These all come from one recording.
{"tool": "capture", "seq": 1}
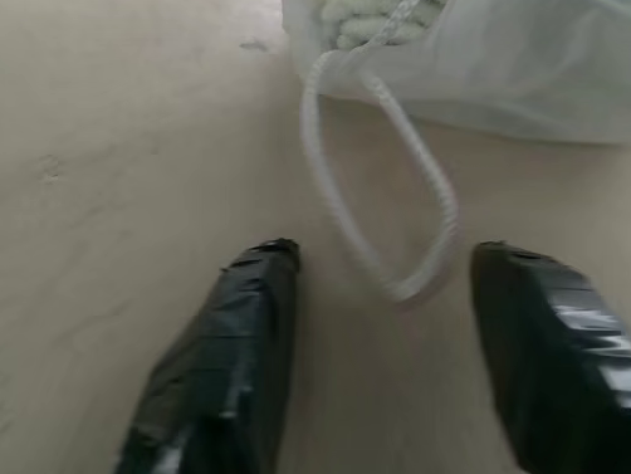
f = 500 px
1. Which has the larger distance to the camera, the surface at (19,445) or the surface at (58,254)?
The surface at (58,254).
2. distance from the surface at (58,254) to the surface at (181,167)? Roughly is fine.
0.03m.
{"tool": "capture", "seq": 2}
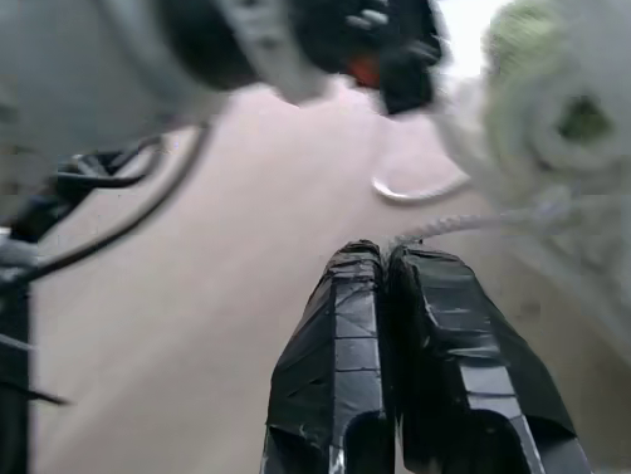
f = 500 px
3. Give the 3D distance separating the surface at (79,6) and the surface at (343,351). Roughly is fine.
0.12m.
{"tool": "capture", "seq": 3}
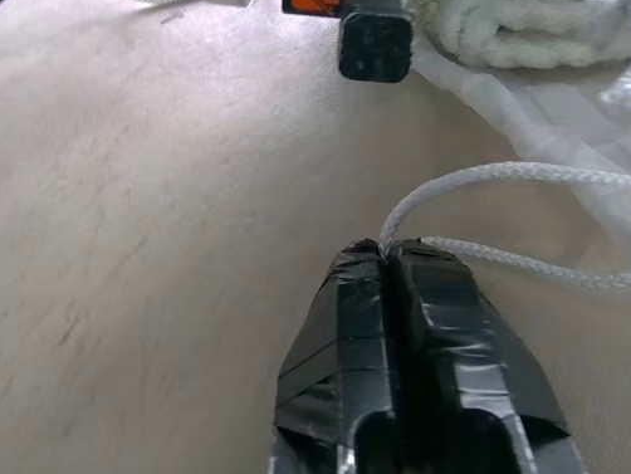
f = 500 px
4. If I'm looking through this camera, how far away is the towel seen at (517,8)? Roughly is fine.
0.11m.
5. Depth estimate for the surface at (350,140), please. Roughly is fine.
0.13m.
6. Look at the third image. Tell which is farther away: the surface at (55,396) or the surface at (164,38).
The surface at (164,38).
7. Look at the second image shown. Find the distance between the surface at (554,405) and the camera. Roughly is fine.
0.06m.
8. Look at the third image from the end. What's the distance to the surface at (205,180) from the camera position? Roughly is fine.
0.11m.
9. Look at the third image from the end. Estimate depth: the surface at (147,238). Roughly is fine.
0.10m.
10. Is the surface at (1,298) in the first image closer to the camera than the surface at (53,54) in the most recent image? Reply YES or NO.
YES.
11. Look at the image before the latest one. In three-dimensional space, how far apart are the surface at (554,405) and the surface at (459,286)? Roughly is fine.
0.02m.
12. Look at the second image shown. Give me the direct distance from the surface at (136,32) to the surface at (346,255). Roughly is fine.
0.09m.
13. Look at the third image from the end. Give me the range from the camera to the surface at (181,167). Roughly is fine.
0.11m.
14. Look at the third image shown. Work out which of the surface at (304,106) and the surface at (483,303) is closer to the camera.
The surface at (483,303).
